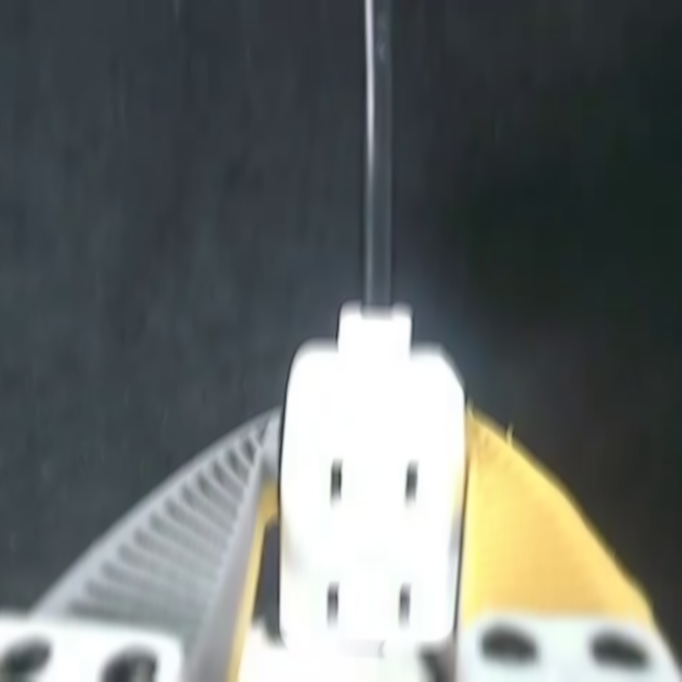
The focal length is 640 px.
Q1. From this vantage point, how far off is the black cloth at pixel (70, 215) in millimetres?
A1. Roughly 187 mm from the viewpoint.

